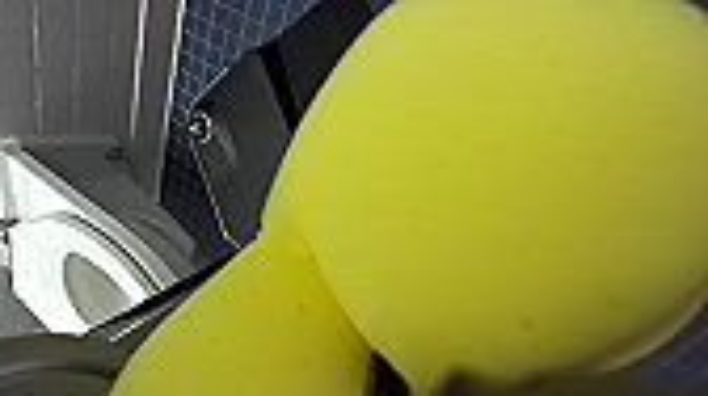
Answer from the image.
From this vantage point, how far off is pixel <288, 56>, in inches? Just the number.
23.8
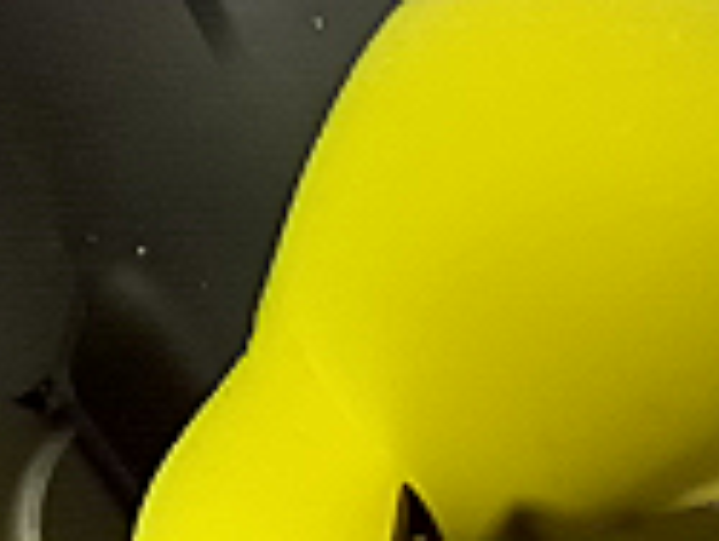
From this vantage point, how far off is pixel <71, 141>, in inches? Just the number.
9.8
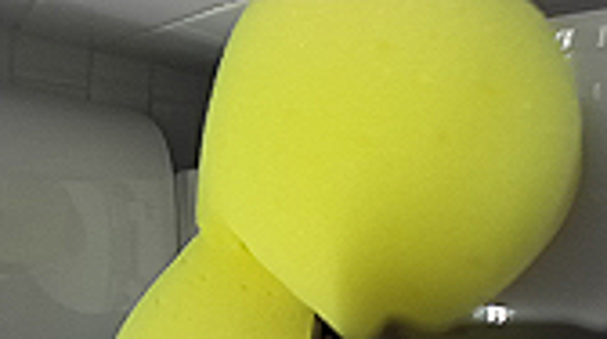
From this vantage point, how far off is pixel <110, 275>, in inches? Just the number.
12.2
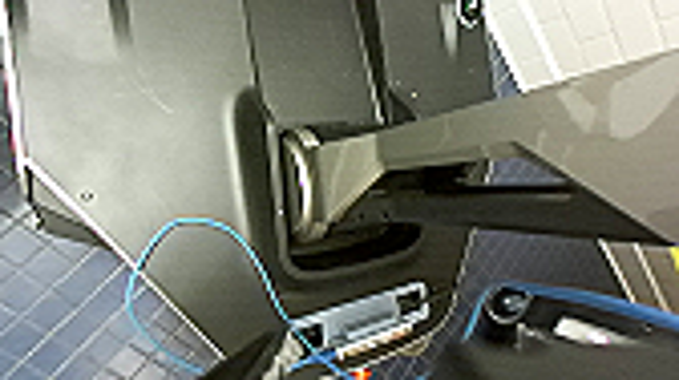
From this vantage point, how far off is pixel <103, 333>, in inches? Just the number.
25.6
